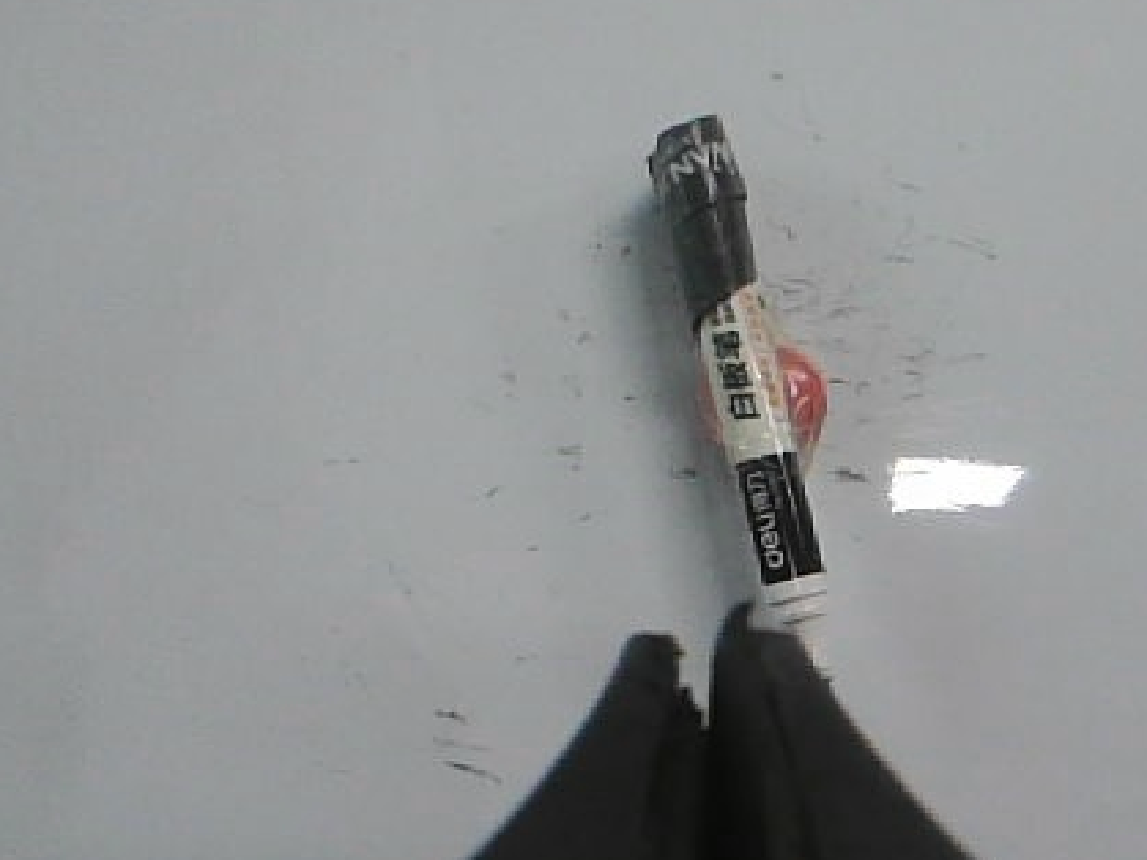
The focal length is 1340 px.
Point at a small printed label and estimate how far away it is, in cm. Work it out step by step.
Pixel: (776, 499)
Endpoints: (764, 456), (793, 578)
Size in the image = √((793 - 764)² + (578 - 456)²) = 125 px
Actual size ≈ 2.8 cm
Depth = focal length · actual size / size in the image = 1340 · 2.8 / 125 = 30.0 cm
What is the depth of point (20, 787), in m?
0.33
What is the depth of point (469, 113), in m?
0.34
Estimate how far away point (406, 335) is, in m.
0.33
